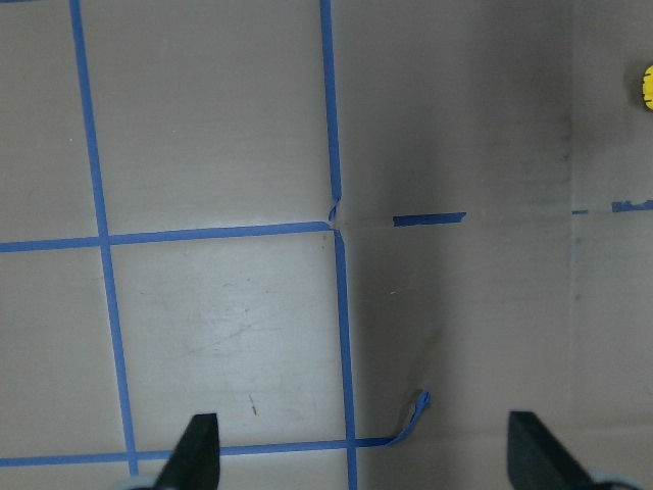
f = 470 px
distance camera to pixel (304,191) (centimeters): 47.9
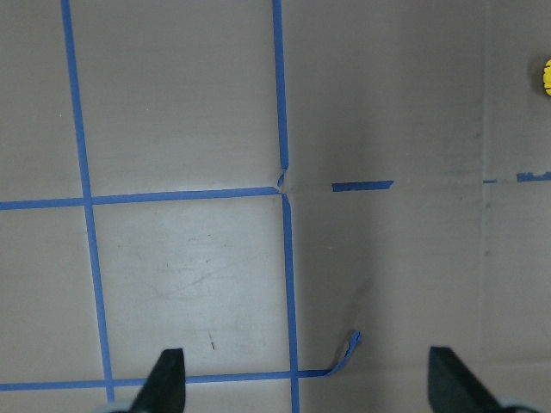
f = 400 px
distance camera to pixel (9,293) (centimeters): 50.3
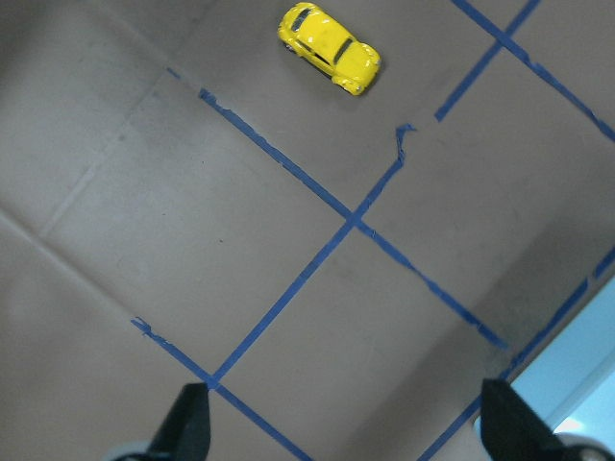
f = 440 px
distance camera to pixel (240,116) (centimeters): 46.9
